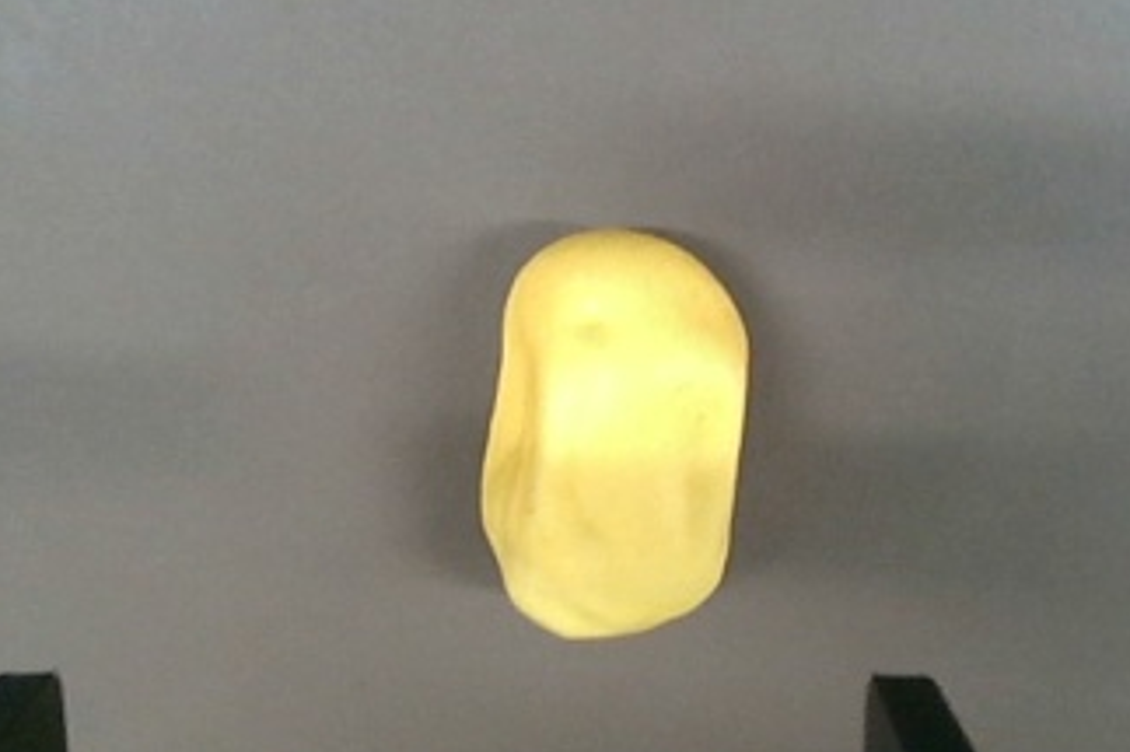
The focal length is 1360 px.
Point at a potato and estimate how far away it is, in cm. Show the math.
Location: (617, 428)
Opposite edges: (590, 637), (641, 231)
Size in the image = √((641 − 590)² + (637 − 231)²) = 409 px
Physical size ≈ 9.1 cm
Distance = focal length × physical size / size in the image = 1360 × 9.1 / 409 = 30.3 cm
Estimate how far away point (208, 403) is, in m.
0.340
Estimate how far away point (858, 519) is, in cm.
34.2
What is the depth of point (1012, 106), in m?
0.322
